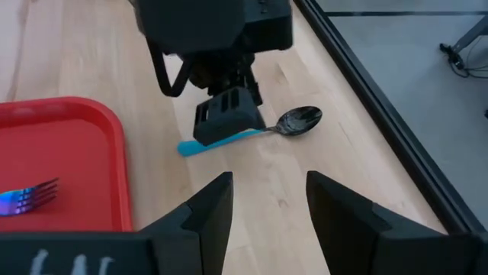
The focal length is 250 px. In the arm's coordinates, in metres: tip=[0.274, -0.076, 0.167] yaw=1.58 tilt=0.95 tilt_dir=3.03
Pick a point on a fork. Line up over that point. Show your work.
Fork: at (20, 201)
Going straight down, the gripper lands at: (229, 247)
Error right in the picture ≈ -0.205 m
Error up in the picture ≈ 0.035 m
Picture right, in the arm's axes = (cos(yaw), sin(yaw)) = (cos(1.58), sin(1.58)) = (-0.009, 1.000)
Picture up, in the arm's axes = (-sin(yaw), cos(yaw)) = (-1.000, -0.009)
Move = error right × picture right + error up × picture up = -0.205 × (-0.009, 1.000) + 0.035 × (-1.000, -0.009) = (-0.033, -0.205) m
New position = tip + move = (0.274, -0.076) + (-0.033, -0.205) = (0.241, -0.281) m
Length of the move = √((-0.033)² + (-0.205)²) = 0.208 m
Already lined up (within 0.02 m)? 0.208 ≥ 0.02, so no
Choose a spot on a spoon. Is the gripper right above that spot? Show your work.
Spoon: at (300, 118)
Going straight down, the gripper lands at: (229, 247)
Error right in the picture ≈ 0.094 m
Error up in the picture ≈ 0.166 m
Picture right, in the arm's axes = (cos(yaw), sin(yaw)) = (cos(1.58), sin(1.58)) = (-0.009, 1.000)
Picture up, in the arm's axes = (-sin(yaw), cos(yaw)) = (-1.000, -0.009)
Move = error right × picture right + error up × picture up = 0.094 × (-0.009, 1.000) + 0.166 × (-1.000, -0.009) = (-0.167, 0.093) m
New position = tip + move = (0.274, -0.076) + (-0.167, 0.093) = (0.107, 0.017) m
Length of the move = √((-0.167)² + 0.093²) = 0.191 m
Lined up (within 0.02 m)? 0.191 ≥ 0.02, so no
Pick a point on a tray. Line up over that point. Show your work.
Tray: at (62, 133)
Going straight down, the gripper lands at: (229, 247)
Error right in the picture ≈ -0.201 m
Error up in the picture ≈ 0.119 m
Picture right, in the arm's axes = (cos(yaw), sin(yaw)) = (cos(1.58), sin(1.58)) = (-0.009, 1.000)
Picture up, in the arm's axes = (-sin(yaw), cos(yaw)) = (-1.000, -0.009)
Move = error right × picture right + error up × picture up = -0.201 × (-0.009, 1.000) + 0.119 × (-1.000, -0.009) = (-0.117, -0.202) m
New position = tip + move = (0.274, -0.076) + (-0.117, -0.202) = (0.157, -0.278) m
Length of the move = √((-0.117)² + (-0.202)²) = 0.233 m
Already lined up (within 0.02 m)? 0.233 ≥ 0.02, so no
